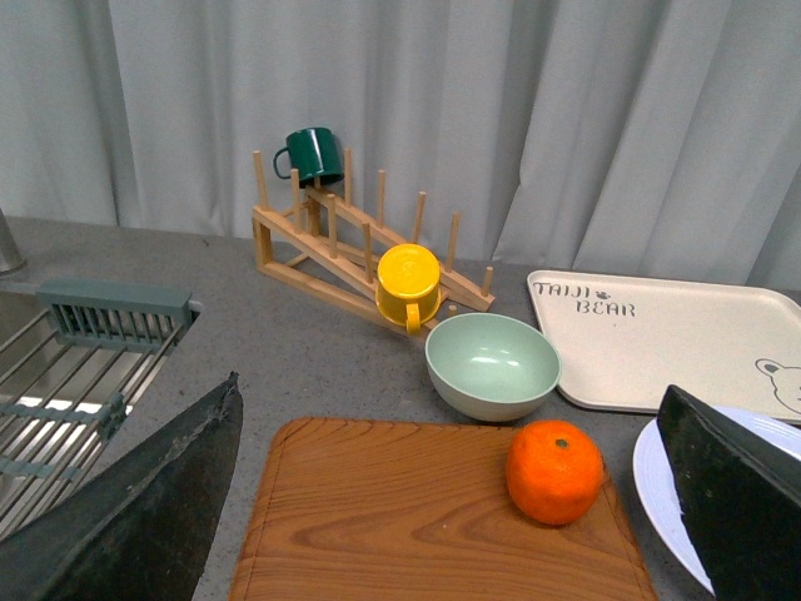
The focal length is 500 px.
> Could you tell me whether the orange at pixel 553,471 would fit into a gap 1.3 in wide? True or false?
false
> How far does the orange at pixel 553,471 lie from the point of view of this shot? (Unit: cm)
Roughly 36.6 cm from the viewpoint.
